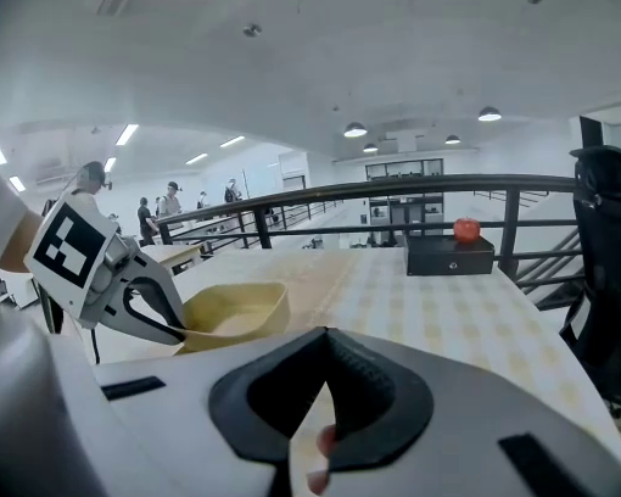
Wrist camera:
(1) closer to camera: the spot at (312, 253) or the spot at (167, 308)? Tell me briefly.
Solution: The closer one is the spot at (167, 308).
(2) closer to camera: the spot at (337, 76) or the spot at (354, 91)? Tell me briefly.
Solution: The closer one is the spot at (337, 76).
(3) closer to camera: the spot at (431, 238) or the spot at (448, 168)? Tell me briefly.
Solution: The closer one is the spot at (431, 238).
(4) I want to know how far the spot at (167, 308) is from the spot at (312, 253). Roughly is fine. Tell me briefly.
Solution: About 0.6 meters, straight-line.
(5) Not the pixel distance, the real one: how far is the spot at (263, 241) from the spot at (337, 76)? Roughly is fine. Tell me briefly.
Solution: 3.9 meters or so.
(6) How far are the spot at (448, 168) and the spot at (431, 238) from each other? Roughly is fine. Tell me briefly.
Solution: About 6.6 meters.
